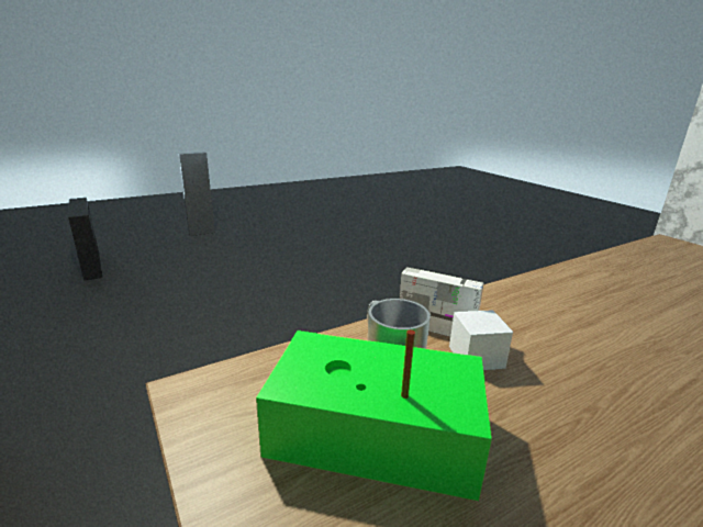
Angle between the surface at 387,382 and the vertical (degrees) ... 90
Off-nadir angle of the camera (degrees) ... 67
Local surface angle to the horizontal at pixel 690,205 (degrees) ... 90
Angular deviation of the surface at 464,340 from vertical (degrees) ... 1
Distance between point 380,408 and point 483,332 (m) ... 0.21
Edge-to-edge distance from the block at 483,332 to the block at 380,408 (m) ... 0.07
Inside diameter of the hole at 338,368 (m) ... 0.03
